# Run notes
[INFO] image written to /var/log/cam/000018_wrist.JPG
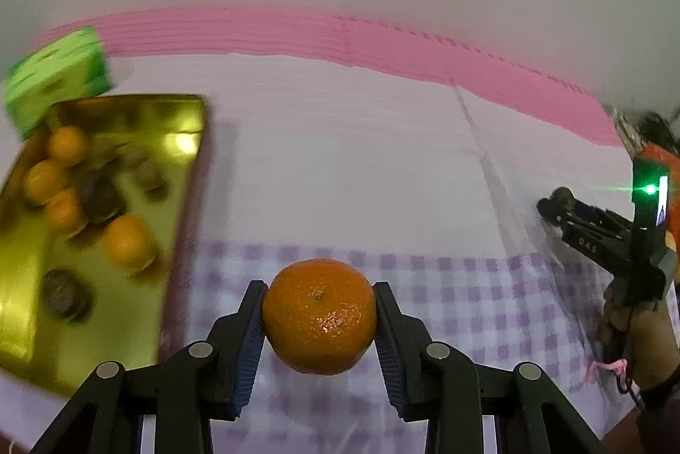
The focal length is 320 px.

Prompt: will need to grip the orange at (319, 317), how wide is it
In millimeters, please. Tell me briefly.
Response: It's about 38 millimetres across.

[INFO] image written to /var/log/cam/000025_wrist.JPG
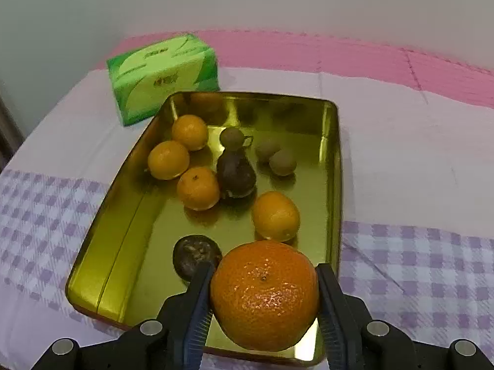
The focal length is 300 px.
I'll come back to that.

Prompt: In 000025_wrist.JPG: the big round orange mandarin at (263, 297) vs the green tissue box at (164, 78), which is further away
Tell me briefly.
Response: The green tissue box lies farther out.

